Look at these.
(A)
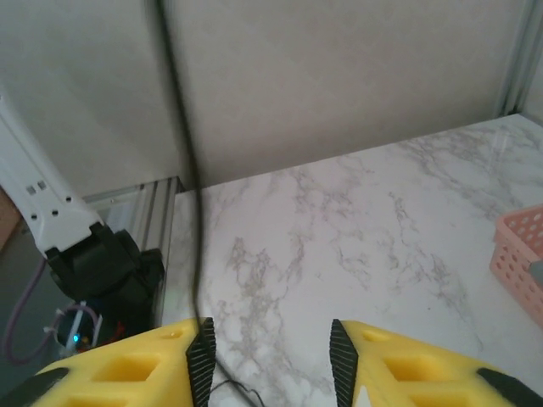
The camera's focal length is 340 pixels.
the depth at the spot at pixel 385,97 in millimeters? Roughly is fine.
Around 670 millimetres.
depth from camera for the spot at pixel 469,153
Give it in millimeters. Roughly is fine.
Looks like 594 millimetres.
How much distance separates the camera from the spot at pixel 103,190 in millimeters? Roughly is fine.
Around 697 millimetres.
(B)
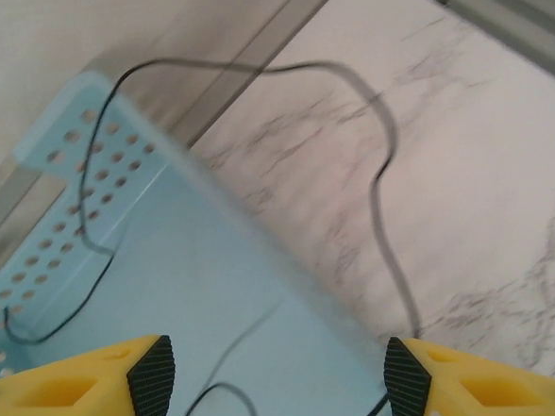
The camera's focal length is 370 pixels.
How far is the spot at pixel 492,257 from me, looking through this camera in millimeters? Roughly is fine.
The spot at pixel 492,257 sits about 182 millimetres away.
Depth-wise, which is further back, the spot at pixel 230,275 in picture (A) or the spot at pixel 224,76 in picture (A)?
It would be the spot at pixel 224,76 in picture (A).
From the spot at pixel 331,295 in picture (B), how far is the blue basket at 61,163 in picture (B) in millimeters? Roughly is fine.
Somewhere around 166 millimetres.
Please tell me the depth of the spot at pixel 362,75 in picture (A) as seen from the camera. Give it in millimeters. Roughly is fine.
635 millimetres from the camera.
